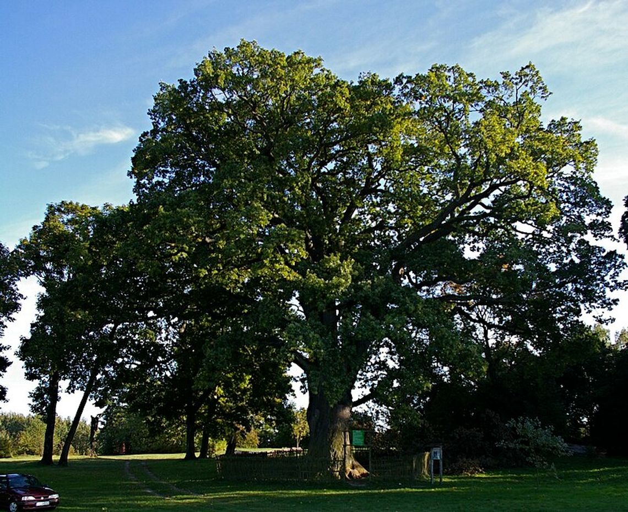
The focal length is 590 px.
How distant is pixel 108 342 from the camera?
29547mm

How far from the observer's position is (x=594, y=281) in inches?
998

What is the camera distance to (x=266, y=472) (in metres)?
26.5

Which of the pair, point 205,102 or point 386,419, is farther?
point 386,419

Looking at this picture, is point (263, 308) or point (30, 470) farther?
point (30, 470)

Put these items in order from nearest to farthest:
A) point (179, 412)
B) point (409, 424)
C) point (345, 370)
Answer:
point (345, 370)
point (409, 424)
point (179, 412)

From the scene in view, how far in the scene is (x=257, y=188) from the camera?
23672mm

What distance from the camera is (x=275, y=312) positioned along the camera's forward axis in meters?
23.6

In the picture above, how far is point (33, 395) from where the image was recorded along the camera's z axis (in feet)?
144

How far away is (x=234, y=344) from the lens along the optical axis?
2478 centimetres

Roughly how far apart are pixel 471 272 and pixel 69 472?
28210 millimetres

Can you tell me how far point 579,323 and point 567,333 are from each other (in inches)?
26.6

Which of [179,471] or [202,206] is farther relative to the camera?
[179,471]

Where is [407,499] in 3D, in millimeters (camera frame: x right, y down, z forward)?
(3213, 8349, 20359)

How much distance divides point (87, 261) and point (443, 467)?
2028cm

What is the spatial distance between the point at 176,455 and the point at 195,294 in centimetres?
4130

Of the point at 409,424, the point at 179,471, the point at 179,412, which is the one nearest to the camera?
the point at 409,424

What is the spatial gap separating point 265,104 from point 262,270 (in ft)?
23.9

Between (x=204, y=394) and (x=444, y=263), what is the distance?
2622 centimetres

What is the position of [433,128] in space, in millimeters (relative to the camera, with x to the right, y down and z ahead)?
(5240, -5579, 26000)

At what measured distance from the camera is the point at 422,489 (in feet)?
75.7

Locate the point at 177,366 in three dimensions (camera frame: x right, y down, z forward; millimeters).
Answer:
(-9847, 7945, 42562)

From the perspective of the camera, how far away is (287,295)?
2406cm
